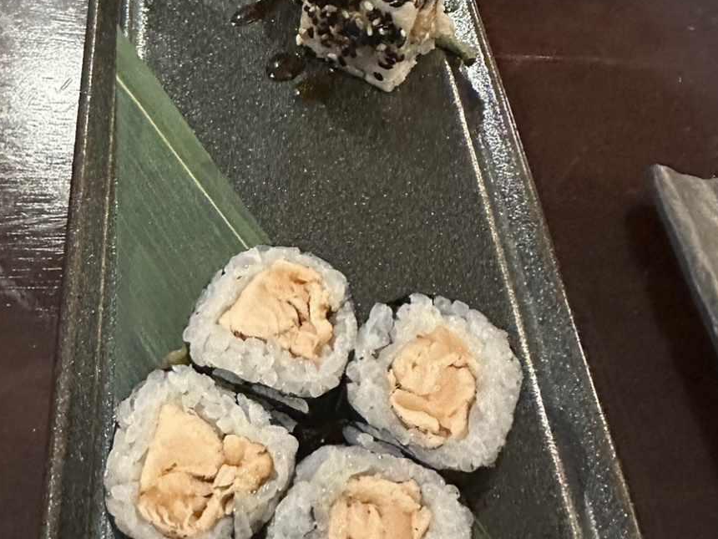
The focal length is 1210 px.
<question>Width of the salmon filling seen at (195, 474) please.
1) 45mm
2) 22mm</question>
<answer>2</answer>
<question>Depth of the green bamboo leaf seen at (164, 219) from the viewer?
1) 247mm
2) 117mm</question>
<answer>1</answer>
